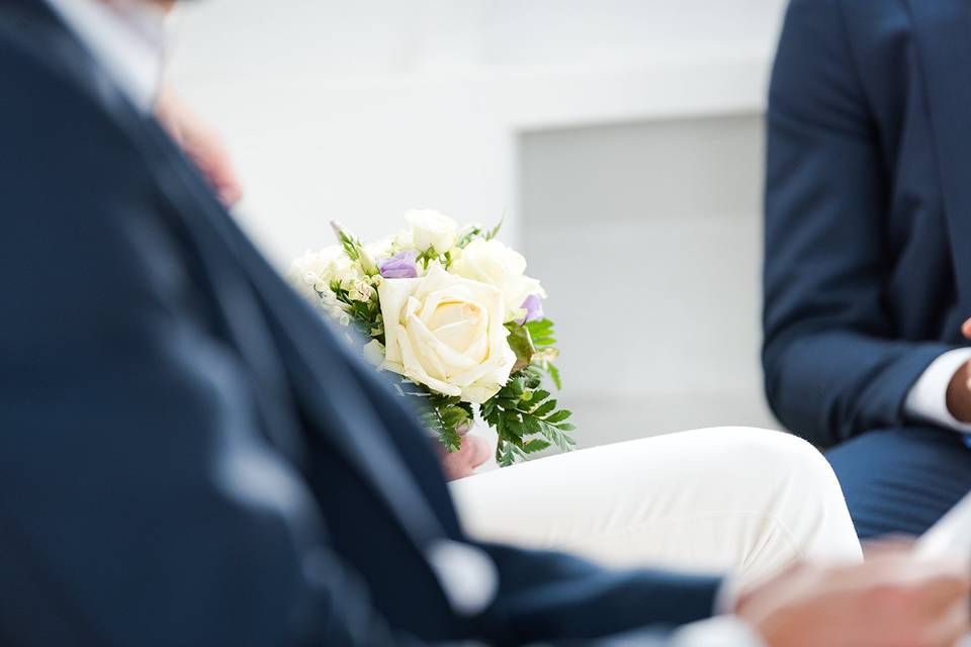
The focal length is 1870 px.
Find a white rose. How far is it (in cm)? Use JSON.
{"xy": [447, 334], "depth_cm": 145.3}
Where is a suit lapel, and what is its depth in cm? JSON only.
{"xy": [300, 339], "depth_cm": 95.9}
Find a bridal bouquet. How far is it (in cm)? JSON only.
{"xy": [447, 327], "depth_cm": 144.9}
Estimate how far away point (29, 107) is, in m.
0.888
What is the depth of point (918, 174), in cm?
180.3
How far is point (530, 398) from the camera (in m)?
1.549
